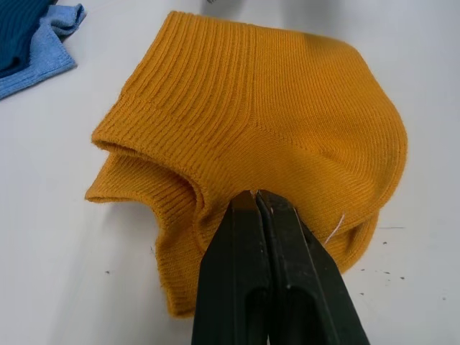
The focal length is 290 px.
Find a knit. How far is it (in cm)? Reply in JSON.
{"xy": [231, 108], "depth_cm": 10.9}
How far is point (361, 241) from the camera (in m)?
0.096
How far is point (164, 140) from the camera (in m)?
0.084
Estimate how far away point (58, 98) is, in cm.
15.1
